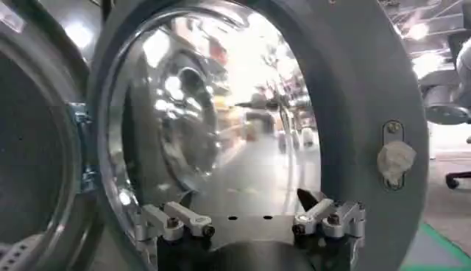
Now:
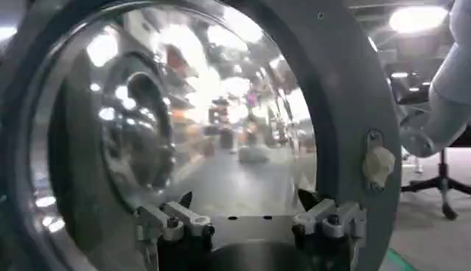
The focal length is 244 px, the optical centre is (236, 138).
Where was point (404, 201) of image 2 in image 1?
[466, 188]
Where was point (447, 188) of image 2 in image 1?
out of view
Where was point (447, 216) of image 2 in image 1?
out of view
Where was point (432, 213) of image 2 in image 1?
out of view
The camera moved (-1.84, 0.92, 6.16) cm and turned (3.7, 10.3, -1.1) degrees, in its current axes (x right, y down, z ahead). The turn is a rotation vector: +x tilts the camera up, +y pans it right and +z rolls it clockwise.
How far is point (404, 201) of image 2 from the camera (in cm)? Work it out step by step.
Match in image 1: (466, 188)
Lens distortion: small
Corrected for the turn = (466, 188) rotated by (-3.7, -10.3, 1.1) degrees = (396, 200)
Parallax in x = 396 − 404 = -8 px, too small to triangulate
Estimated depth ≈ 177.0 cm
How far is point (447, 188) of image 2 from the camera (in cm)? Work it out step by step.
Match in image 1: out of view, so can't triangulate
Estimated depth ≈ 166.9 cm
